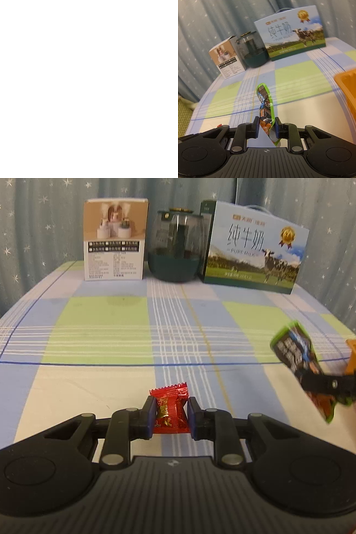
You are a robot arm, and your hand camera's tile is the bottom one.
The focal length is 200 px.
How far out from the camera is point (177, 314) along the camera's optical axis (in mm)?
337

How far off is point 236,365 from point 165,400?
14.7 cm

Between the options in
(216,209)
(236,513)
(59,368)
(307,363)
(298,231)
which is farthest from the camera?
(298,231)

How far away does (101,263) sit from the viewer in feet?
1.274

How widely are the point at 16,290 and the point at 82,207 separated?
1.338 feet

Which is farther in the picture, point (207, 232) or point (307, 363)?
point (207, 232)

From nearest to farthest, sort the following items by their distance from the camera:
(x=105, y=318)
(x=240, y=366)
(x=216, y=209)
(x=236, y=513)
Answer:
(x=236, y=513)
(x=240, y=366)
(x=105, y=318)
(x=216, y=209)

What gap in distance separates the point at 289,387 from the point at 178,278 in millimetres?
323

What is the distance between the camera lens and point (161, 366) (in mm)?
245

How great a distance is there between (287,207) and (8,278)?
1.064 m

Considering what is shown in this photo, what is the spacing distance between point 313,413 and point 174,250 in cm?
40.2

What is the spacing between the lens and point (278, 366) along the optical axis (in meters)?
0.273

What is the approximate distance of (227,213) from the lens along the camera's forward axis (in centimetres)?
35.5

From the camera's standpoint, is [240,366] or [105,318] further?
[105,318]

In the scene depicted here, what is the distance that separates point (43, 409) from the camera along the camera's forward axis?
0.174m

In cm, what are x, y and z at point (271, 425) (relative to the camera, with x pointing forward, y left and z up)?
(8.5, -4.4, -3.2)

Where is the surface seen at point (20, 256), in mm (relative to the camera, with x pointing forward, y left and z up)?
(503, 561, 355)

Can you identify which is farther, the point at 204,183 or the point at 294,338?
the point at 204,183

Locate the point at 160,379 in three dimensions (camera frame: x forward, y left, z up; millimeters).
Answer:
(230, 19, -26)

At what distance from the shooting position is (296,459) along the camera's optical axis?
5.4cm

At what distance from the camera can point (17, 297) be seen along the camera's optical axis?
0.595 metres

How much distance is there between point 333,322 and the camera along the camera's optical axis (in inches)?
16.91

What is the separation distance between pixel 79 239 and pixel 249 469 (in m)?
0.707
